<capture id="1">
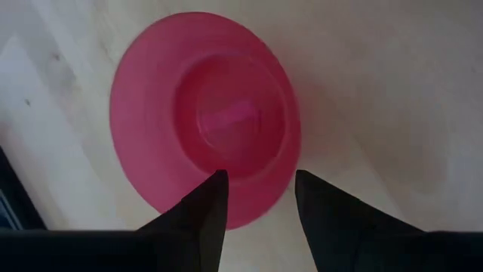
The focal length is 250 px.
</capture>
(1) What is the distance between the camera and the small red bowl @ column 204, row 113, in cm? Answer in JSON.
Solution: {"result_cm": 17.6}
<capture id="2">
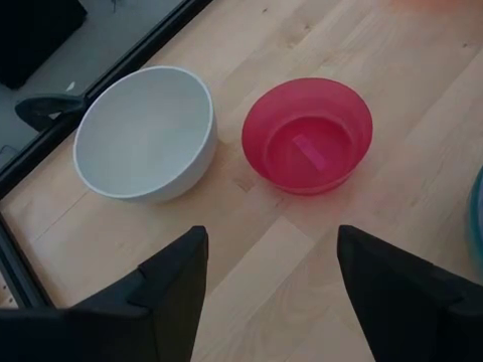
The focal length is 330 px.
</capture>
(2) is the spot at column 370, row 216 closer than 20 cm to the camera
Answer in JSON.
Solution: {"result": false}
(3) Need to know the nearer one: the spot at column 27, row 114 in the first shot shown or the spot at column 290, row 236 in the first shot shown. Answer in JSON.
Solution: {"result": "spot at column 290, row 236 in the first shot shown"}
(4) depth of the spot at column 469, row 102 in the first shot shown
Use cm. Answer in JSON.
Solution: {"result_cm": 12.1}
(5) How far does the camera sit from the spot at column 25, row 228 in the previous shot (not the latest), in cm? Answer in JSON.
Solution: {"result_cm": 28.0}
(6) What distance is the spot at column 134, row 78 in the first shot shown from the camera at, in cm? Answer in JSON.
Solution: {"result_cm": 15.1}
